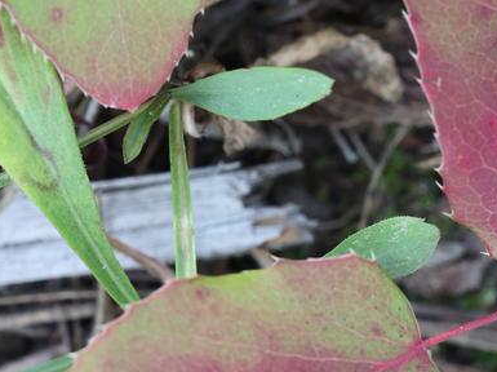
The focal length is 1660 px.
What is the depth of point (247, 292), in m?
0.168
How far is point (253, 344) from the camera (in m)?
0.169
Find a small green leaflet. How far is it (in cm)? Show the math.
Position in the image: (256, 92)
Edge pixels: (172, 96), (331, 88)
Size in pixels = √((331 − 172)² + (96 − 88)²) = 159 px
Actual size ≈ 1.8 cm
Depth = focal length × actual size / size in pixels = 1660 × 1.8 / 159 = 18.8 cm
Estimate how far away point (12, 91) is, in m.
0.188
